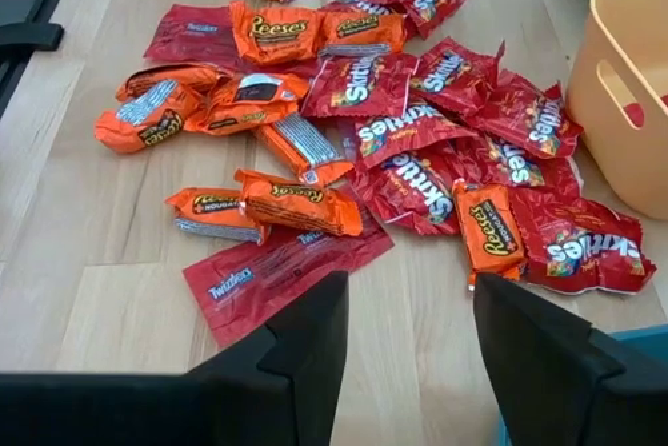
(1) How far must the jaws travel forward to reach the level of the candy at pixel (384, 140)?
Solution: 170 millimetres
